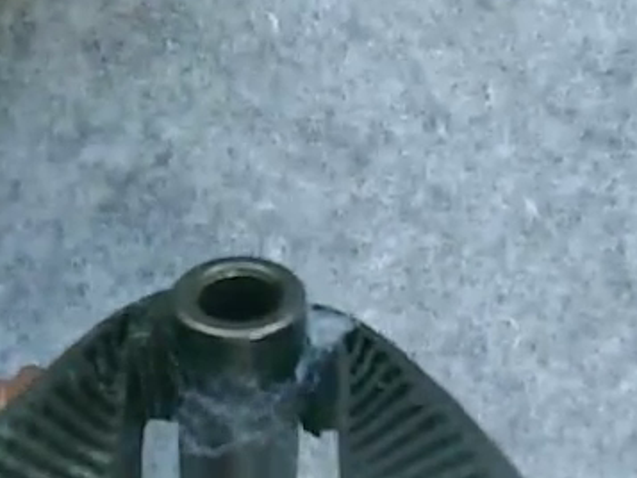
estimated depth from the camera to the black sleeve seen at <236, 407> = 11 cm
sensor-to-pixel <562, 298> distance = 15 cm
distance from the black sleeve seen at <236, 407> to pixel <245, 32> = 9 cm
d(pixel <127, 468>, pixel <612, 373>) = 9 cm
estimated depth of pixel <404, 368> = 11 cm
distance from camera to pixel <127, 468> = 10 cm
